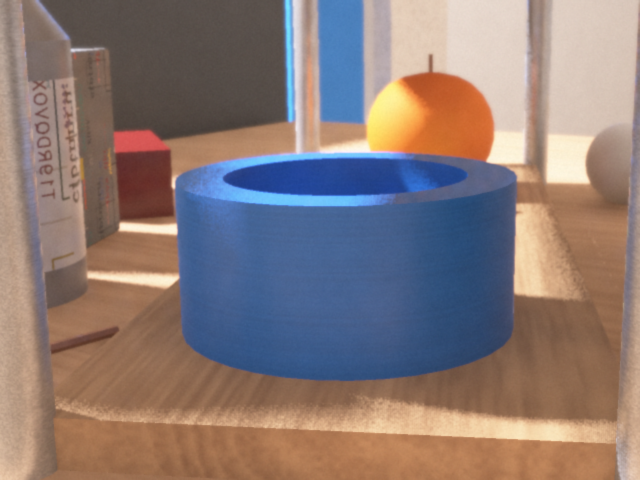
Prompt: Tell me the distance from the viewpoint to the block at column 143, row 176.
Response: about 554 mm

Prompt: Tell me the distance from the viewpoint to point column 605, row 415.
Response: about 238 mm

Prompt: Tell me the distance from the viewpoint to point column 25, row 463.
Response: about 238 mm

Prompt: Tell me the distance from the viewpoint to point column 278, row 455.
Response: about 236 mm

